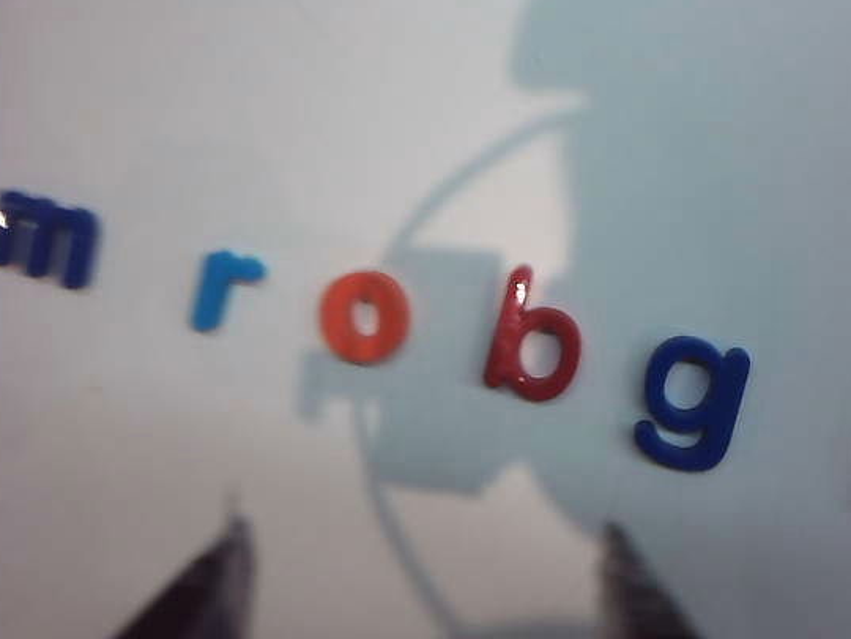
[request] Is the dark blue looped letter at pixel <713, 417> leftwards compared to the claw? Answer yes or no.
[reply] no
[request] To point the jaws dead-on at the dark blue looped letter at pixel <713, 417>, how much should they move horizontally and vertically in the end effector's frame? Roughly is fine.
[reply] right by 6cm; down by 4cm
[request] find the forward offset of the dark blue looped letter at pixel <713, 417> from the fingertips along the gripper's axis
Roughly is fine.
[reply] 7cm
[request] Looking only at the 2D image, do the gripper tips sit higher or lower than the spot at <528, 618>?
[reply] higher
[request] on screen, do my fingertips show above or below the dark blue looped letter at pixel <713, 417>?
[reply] below
